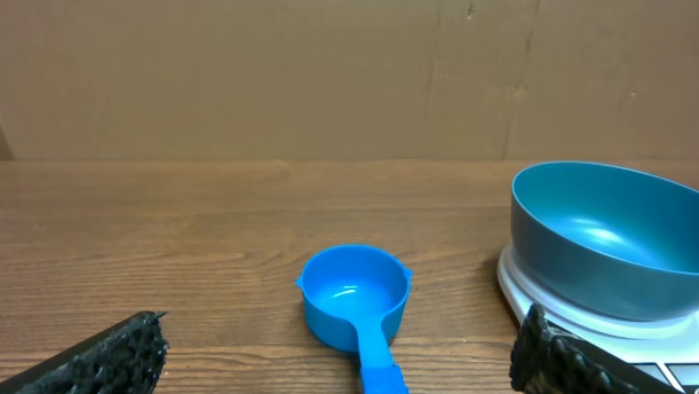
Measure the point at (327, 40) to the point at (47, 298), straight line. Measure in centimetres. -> Roughly 44.3 centimeters
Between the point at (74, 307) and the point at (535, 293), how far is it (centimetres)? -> Roughly 39.5 centimeters
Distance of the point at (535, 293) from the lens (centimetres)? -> Roughly 30.3 centimeters
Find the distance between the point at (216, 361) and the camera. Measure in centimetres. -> Roughly 27.7 centimeters
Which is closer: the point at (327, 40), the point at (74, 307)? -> The point at (74, 307)
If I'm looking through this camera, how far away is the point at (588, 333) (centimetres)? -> Roughly 27.8 centimeters
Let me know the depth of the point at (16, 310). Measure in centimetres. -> Roughly 31.4 centimeters
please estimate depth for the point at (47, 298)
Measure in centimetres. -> Roughly 32.9 centimeters
